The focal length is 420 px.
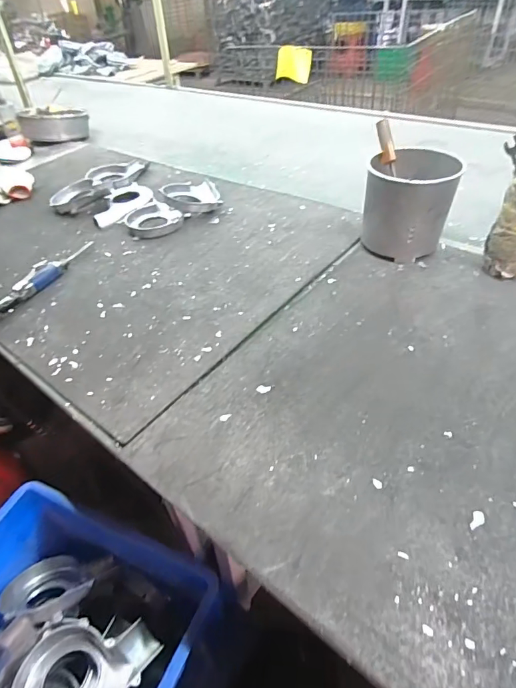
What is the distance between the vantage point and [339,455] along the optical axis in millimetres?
579

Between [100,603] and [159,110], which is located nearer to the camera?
[100,603]

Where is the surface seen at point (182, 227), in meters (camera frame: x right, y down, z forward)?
(-0.199, -0.301, 1.093)

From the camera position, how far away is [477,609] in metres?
0.445

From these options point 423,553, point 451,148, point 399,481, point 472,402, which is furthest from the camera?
point 451,148

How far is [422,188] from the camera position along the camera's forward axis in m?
0.837

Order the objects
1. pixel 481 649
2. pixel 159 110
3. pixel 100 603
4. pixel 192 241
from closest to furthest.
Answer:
1. pixel 481 649
2. pixel 100 603
3. pixel 192 241
4. pixel 159 110

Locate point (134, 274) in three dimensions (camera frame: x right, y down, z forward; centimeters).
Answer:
(-28.0, -15.7, 94.0)

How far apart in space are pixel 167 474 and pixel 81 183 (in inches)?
40.49

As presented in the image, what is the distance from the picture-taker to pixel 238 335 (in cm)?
76.7

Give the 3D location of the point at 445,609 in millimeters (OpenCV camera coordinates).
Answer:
(192, 274, 445)

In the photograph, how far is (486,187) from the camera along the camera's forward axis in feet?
4.593

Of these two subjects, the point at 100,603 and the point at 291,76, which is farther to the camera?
the point at 291,76

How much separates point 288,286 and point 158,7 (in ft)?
6.835

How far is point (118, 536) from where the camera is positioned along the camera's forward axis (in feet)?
2.418

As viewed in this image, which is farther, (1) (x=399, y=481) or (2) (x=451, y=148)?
(2) (x=451, y=148)

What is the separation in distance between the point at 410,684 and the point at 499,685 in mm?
81

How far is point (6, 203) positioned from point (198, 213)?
2.079ft

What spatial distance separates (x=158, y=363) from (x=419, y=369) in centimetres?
43.4

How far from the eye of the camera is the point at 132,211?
1.126 m

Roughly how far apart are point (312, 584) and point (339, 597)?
3.0 centimetres

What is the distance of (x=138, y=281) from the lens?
3.017 ft

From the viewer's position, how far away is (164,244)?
103.9 cm
